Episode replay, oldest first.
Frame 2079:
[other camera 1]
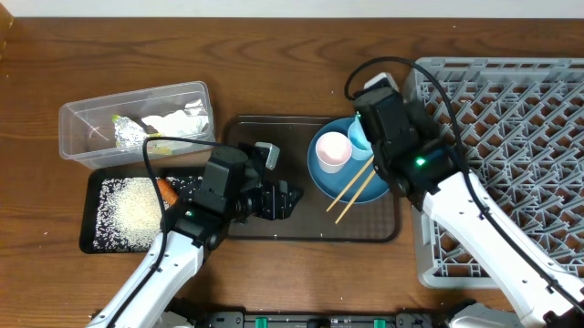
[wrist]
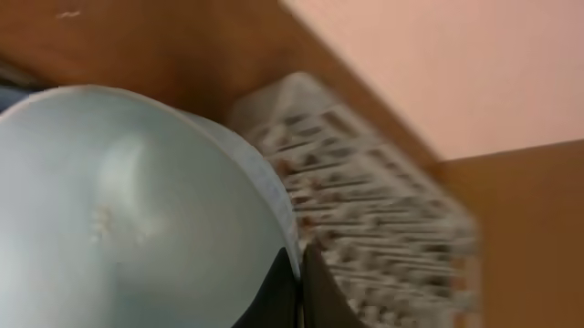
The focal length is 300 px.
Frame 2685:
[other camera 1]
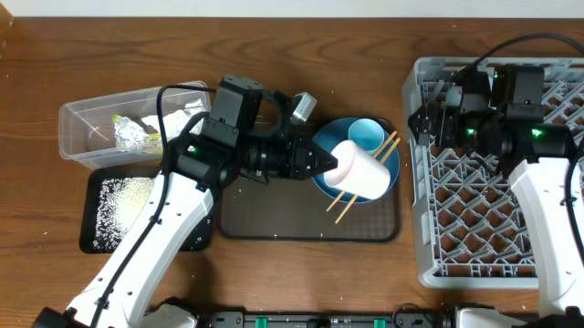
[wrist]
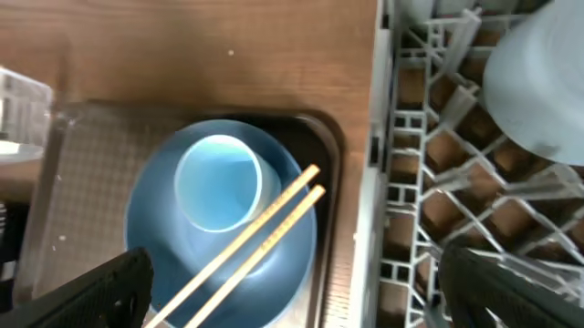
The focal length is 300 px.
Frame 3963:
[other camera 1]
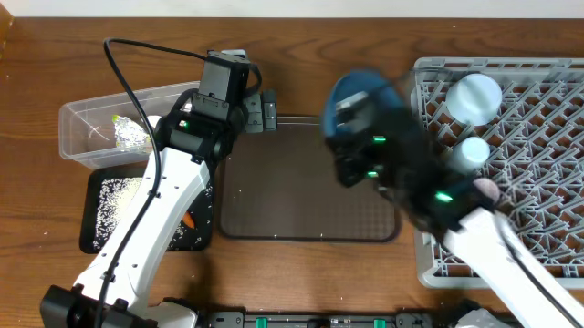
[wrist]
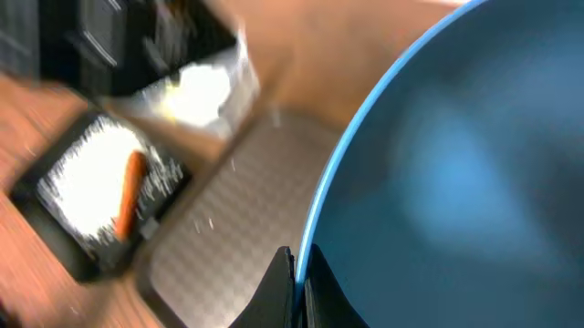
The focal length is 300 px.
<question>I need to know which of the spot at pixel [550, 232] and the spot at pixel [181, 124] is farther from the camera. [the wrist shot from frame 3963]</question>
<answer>spot at pixel [181, 124]</answer>
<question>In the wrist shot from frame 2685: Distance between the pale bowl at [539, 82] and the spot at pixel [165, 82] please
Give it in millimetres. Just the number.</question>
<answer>373</answer>
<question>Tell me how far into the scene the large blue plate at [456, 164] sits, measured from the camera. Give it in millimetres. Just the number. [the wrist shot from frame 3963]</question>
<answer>128</answer>
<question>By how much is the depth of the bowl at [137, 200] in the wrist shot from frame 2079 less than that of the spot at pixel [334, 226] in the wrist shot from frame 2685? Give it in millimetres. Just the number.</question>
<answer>160</answer>
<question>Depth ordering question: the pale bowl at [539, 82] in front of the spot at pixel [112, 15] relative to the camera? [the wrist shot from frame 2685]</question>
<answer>Yes</answer>
